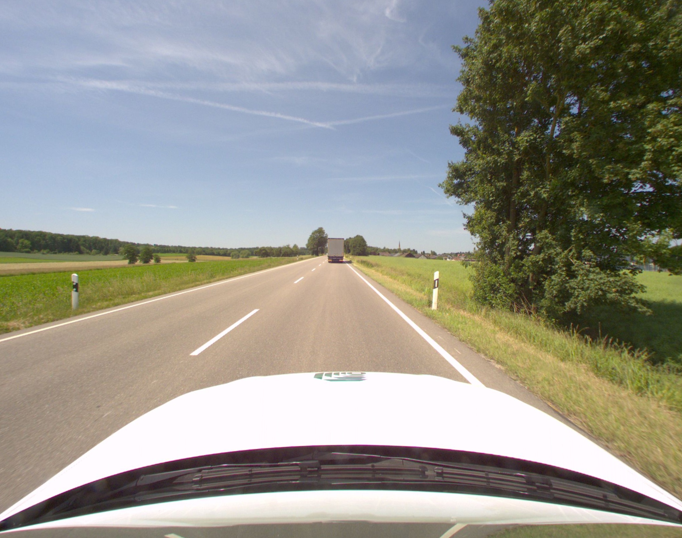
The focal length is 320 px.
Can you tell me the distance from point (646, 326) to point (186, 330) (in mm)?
11982

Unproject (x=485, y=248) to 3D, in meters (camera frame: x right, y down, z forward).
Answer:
(5.52, -0.81, 12.28)

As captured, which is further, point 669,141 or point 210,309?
point 210,309

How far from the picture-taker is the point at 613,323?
8834 millimetres

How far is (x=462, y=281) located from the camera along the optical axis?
62.8 feet

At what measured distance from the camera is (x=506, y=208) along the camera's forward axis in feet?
33.5

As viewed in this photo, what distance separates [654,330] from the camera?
26.6 feet

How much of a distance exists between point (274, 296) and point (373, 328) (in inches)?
234

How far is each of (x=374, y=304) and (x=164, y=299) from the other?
705cm

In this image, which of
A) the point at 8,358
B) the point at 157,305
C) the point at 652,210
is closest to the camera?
the point at 8,358

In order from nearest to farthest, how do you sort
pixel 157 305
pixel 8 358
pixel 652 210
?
pixel 8 358, pixel 652 210, pixel 157 305

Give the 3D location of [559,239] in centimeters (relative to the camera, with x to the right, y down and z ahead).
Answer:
(525, -71, 776)

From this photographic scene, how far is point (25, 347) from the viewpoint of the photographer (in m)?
5.39

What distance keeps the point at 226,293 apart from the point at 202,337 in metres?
6.86

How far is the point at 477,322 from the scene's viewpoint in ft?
25.7

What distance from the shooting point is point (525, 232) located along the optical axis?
1049 cm

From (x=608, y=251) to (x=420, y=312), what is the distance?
13.9 feet

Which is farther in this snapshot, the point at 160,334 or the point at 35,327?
the point at 35,327

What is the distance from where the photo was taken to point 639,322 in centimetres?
967

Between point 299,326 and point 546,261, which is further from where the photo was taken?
point 546,261

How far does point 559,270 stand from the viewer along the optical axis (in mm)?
7857

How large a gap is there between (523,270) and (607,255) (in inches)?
87.6

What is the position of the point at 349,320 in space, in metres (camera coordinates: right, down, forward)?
(0.18, 1.14, 7.22)
